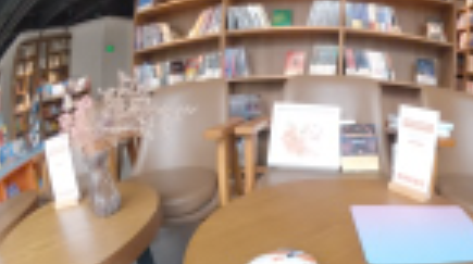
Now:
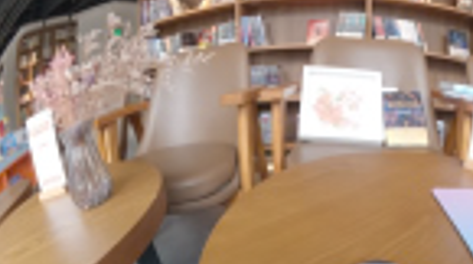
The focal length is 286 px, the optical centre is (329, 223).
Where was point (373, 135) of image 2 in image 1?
[331, 162]
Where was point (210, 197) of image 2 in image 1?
[194, 213]
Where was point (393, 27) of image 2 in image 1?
[363, 59]
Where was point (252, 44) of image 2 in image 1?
[235, 74]
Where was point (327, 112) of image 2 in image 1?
[293, 143]
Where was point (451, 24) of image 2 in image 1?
[420, 53]
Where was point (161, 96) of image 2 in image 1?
[154, 127]
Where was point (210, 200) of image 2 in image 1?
[194, 216]
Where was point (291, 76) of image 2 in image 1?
[268, 105]
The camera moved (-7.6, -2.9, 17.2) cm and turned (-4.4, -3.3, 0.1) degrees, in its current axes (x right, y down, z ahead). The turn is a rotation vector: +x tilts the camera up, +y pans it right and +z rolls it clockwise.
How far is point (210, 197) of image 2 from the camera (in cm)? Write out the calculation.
In image 1: (194, 213)
Lens distortion: too large to triangulate
Estimated depth ~ 73.5 cm
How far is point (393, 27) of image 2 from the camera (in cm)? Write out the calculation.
In image 1: (363, 59)
Lens distortion: too large to triangulate
Estimated depth ~ 150.0 cm
